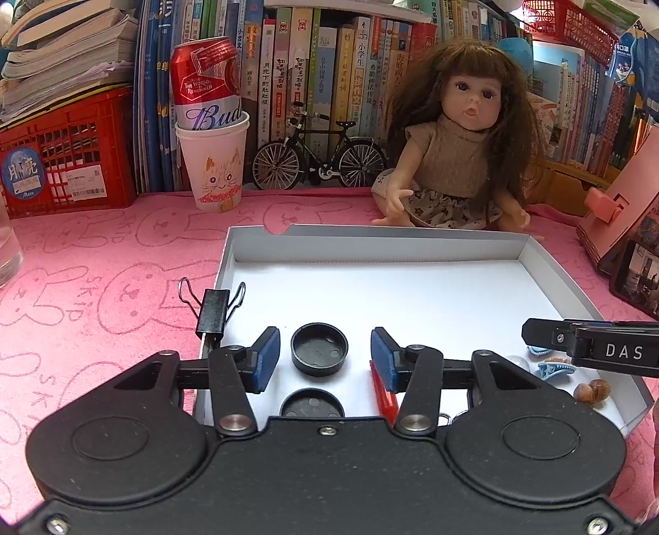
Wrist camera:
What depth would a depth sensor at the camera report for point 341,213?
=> 34.1 cm.
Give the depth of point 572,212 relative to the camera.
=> 43.5 cm.
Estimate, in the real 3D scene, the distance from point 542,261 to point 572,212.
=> 30.4 cm.
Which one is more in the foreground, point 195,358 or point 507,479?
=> Point 507,479.
